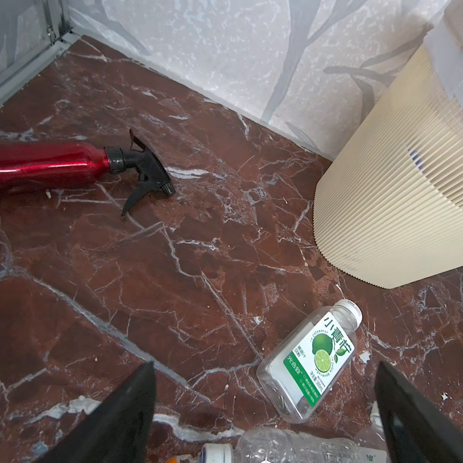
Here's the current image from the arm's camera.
Which side of the frame, right or left, would you cut away to lose the lime-label bottle located at (298, 372) while keeping the red spray bottle located at (15, 168)? right
Reading the photo row by row from the top, which of the red spray bottle located at (15, 168) or the lime-label bottle located at (298, 372) would you reach first? the red spray bottle
Does nudging the lime-label bottle located at (298, 372) toward the left edge of the picture mean closing in on the red spray bottle located at (15, 168) sideways? yes
